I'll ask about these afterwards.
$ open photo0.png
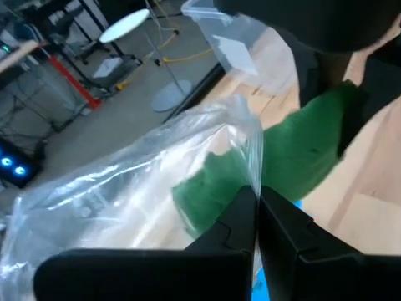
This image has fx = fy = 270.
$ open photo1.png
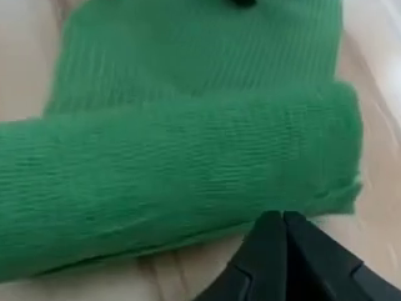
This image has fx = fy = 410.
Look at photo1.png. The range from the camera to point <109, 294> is 0.4 ft.
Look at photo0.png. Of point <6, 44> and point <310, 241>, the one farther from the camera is point <6, 44>.
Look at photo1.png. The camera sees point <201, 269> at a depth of 0.4 ft.
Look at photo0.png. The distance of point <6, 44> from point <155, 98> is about 4.9 ft.
